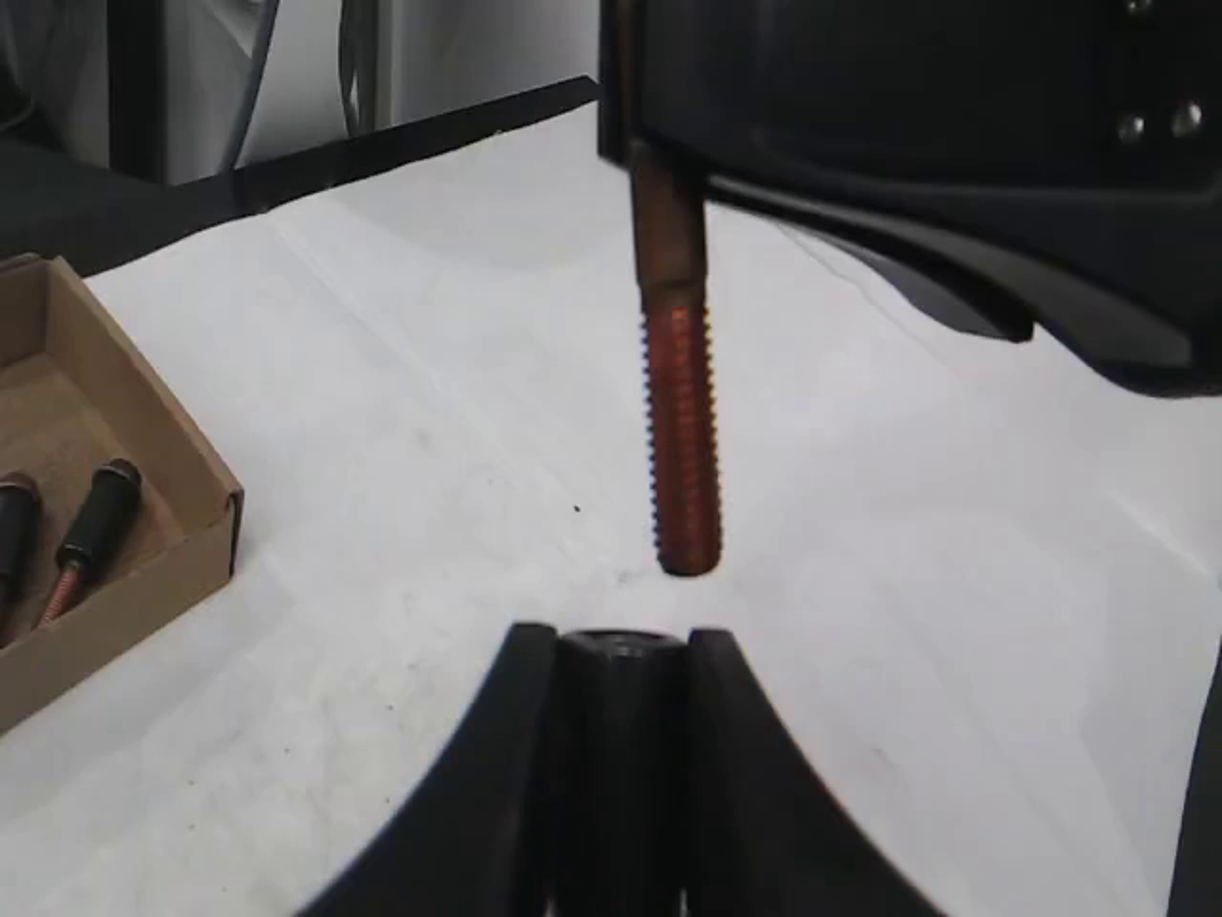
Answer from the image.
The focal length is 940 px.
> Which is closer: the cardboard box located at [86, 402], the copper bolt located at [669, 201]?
The copper bolt is the nearer one.
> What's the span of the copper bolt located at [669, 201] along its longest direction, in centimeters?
Roughly 4.5 cm.
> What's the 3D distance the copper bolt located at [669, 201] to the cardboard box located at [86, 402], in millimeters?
About 362 mm apart.
